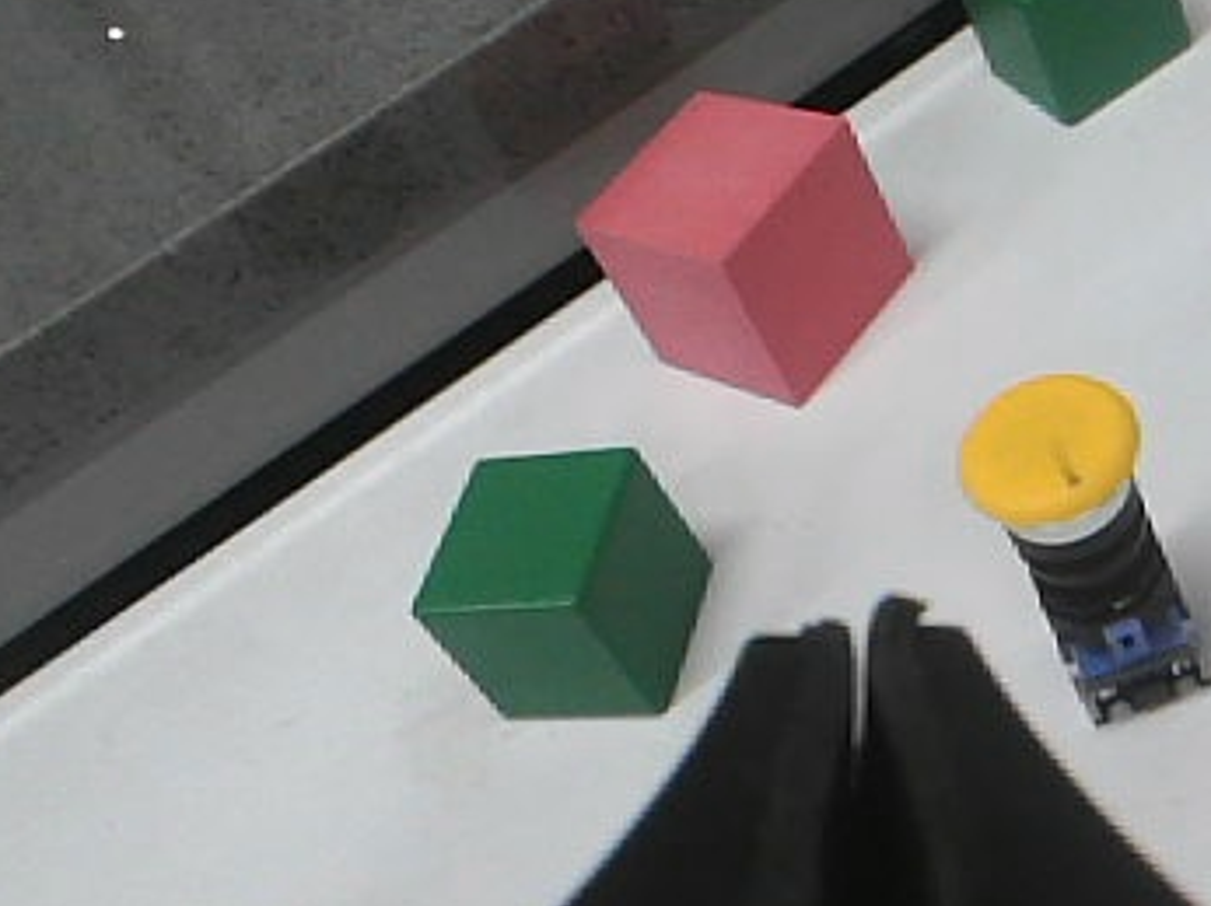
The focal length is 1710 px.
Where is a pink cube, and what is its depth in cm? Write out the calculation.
Position in the image: (747, 239)
Edges: (650, 145), (858, 333)
Size in pixels = sqrt((858 - 650)^2 + (333 - 145)^2) = 280 px
Real size ≈ 8.1 cm
Distance from the camera = focal length * real size / size in pixels = 1710 * 8.1 / 280 = 49.5 cm
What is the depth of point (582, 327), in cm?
55.4
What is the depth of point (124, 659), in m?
0.521
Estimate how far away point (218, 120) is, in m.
0.530
